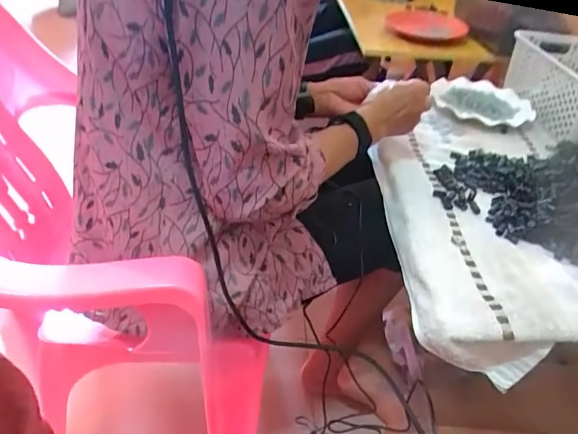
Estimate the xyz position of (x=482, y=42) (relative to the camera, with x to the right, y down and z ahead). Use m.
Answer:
(0.443, -0.401, 1.084)

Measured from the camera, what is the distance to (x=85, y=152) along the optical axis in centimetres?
51.0

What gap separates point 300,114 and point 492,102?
0.40 metres

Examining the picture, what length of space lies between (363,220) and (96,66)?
0.40 metres

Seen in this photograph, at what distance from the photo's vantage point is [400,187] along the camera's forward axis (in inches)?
25.97

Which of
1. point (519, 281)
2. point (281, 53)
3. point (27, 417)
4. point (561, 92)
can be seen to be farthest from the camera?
point (561, 92)

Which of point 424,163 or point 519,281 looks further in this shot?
point 424,163

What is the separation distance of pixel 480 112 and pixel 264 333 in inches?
22.15

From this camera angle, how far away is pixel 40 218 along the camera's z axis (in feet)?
2.49

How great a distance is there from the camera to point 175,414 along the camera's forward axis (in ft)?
3.02

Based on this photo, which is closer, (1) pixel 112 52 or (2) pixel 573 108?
(1) pixel 112 52

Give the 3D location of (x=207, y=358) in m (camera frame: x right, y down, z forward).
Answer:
(-0.112, 0.196, 0.651)

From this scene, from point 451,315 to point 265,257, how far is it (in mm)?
228

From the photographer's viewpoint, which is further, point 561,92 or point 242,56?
point 561,92

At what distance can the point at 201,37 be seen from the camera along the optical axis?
405 millimetres

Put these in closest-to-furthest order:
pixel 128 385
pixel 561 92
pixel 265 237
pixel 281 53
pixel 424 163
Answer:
pixel 281 53 < pixel 265 237 < pixel 424 163 < pixel 561 92 < pixel 128 385

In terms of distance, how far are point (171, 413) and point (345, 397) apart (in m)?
0.34

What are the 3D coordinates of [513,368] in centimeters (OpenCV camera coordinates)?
(23.5, 15.9, 49.3)

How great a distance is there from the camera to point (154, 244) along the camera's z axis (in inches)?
20.72

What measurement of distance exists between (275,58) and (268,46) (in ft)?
0.06

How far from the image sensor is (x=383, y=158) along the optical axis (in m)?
0.71

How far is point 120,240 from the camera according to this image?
52.9 centimetres

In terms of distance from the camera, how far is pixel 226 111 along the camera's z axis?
0.43 m
